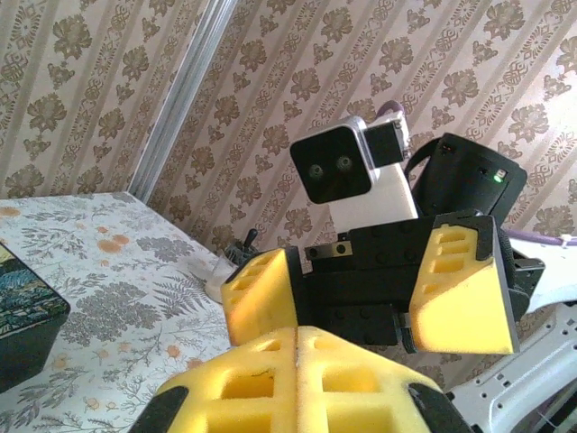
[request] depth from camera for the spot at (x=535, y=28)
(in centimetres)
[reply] About 63.2 cm.
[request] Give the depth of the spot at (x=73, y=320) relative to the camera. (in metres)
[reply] Close to 0.450 m.
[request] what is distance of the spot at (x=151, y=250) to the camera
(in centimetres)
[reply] That's 69.0 cm.
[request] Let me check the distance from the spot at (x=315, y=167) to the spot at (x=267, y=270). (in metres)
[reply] About 0.064 m.
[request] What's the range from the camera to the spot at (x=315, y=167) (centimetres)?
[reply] Roughly 20.2 cm.
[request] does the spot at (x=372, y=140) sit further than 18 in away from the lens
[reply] Nope.
